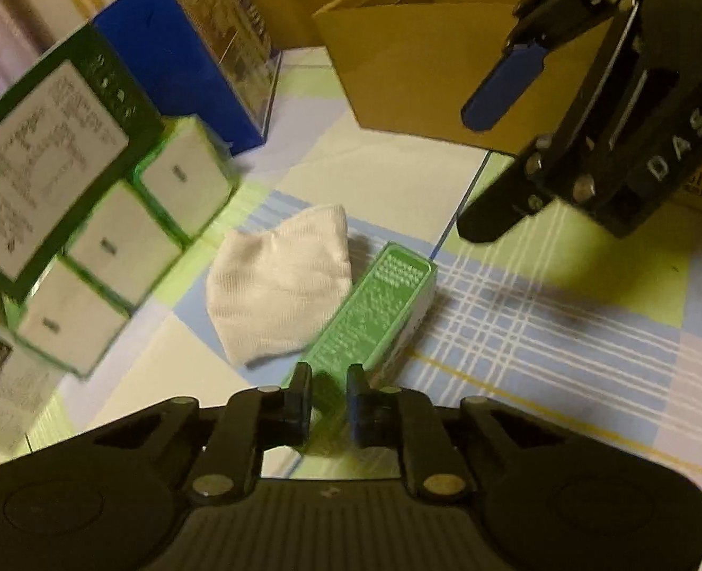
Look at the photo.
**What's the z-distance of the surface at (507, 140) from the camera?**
About 278 mm

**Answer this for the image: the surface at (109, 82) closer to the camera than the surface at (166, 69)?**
Yes

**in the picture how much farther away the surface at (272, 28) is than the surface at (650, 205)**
About 516 mm

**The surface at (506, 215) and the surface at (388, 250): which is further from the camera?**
The surface at (388, 250)

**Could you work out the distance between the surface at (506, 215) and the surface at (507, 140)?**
About 196 mm

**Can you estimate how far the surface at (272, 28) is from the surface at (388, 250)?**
About 605 mm

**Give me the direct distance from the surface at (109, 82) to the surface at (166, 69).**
About 95 mm

